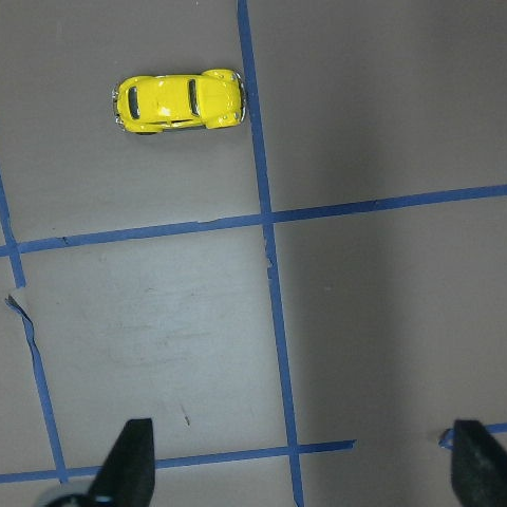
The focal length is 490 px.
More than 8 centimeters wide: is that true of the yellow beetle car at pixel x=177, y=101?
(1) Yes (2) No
(2)
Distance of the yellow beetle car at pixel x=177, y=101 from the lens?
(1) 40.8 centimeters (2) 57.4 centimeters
(1)
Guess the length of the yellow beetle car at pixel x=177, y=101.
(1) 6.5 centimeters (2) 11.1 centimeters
(2)
